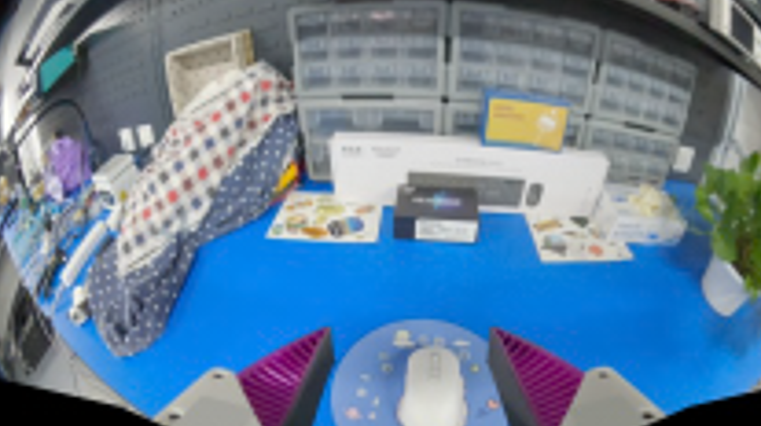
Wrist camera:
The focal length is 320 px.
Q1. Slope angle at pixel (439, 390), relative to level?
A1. 11°

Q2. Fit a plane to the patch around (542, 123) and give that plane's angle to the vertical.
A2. 0°

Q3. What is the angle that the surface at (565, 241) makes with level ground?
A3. 1°

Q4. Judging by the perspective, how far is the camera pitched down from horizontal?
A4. 37°

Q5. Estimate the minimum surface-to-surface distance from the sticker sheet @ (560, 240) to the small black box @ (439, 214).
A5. 4 inches

